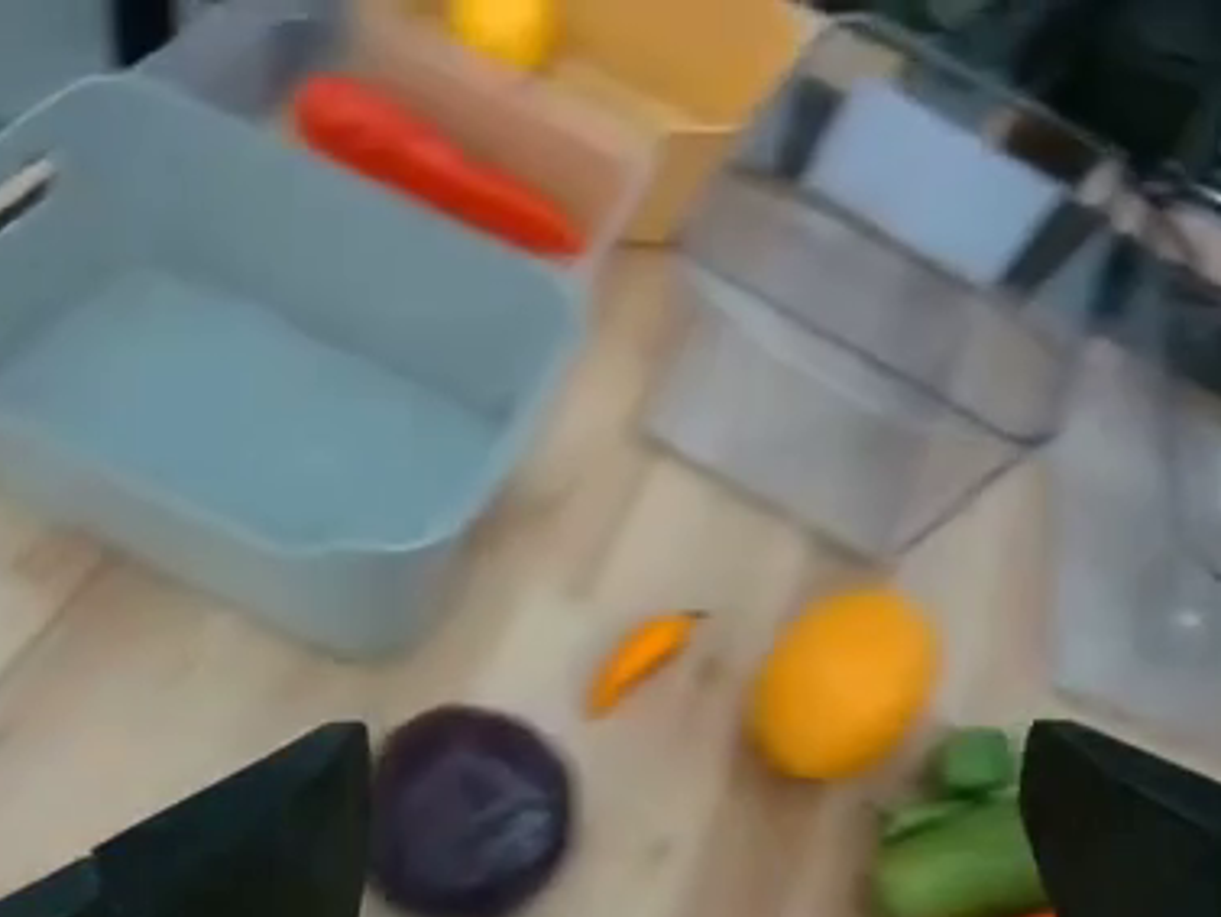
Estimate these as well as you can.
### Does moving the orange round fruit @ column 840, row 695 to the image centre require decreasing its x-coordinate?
Yes

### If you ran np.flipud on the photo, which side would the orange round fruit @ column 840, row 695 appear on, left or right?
Right

